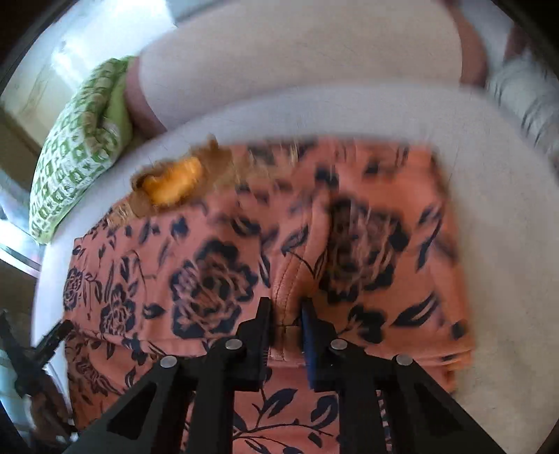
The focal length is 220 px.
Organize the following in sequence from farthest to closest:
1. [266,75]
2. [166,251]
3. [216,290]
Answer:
1. [266,75]
2. [166,251]
3. [216,290]

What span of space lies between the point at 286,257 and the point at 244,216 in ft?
0.194

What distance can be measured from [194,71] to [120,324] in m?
0.358

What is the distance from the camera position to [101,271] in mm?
195

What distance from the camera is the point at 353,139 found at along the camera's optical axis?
0.552ft

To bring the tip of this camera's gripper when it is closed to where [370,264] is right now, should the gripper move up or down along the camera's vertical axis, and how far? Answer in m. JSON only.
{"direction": "up", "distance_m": 0.025}

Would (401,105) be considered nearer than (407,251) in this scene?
No

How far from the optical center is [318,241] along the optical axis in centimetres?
12.3

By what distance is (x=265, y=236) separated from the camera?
0.484 ft

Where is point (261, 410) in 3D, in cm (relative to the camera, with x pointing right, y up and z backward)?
(-1.3, -9.5, -9.6)

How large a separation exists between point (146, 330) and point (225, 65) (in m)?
0.349

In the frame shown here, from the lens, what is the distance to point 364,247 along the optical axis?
12.4 cm

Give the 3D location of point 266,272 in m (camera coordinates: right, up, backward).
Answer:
(-0.010, -0.018, -0.135)

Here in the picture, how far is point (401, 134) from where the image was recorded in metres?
0.158

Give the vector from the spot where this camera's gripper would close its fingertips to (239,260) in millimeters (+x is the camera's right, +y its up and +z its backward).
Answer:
(-31, 26, -16)

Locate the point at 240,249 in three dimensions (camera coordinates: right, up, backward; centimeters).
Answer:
(-3.0, -0.4, -14.9)

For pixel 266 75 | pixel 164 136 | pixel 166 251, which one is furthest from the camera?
pixel 164 136

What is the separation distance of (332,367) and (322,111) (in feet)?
0.773

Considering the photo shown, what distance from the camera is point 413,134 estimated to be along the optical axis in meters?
0.154

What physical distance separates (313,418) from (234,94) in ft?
1.255

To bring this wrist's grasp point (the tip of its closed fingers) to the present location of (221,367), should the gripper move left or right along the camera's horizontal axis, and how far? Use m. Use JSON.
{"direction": "left", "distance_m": 0.022}

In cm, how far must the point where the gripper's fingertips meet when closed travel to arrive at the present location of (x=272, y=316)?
2.4

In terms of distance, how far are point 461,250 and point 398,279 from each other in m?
0.052

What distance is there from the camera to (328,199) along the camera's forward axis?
0.142 meters

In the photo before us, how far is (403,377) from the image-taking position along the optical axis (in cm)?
5.6

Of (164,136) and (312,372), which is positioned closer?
(312,372)

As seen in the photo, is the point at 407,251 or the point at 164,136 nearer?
the point at 407,251
